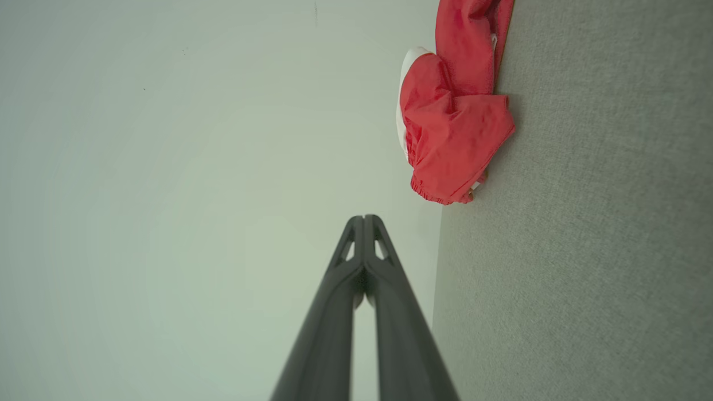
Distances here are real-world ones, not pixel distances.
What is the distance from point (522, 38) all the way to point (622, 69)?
0.265ft

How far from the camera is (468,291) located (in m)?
0.31

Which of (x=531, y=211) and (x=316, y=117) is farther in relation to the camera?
(x=316, y=117)

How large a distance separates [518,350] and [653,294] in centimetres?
13.0

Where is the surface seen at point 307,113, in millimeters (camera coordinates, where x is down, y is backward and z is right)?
(-165, -534, -92)

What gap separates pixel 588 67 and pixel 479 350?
27.7 centimetres

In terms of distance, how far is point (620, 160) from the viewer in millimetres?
132

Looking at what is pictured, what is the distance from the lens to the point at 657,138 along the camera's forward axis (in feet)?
0.38

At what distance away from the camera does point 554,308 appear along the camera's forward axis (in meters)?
0.18

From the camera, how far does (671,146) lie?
0.11 m

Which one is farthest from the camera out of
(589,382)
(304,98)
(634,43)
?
(304,98)

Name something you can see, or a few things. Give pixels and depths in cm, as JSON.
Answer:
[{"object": "garment", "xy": [454, 109], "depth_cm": 23.9}]

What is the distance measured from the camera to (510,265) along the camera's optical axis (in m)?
0.23

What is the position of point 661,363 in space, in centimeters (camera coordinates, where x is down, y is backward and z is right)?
(7.7, -12.5, 14.3)

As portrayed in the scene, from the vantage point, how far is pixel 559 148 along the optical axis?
0.17 metres

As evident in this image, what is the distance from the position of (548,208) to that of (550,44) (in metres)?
0.10

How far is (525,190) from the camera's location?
7.84 inches

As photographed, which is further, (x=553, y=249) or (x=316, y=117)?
(x=316, y=117)
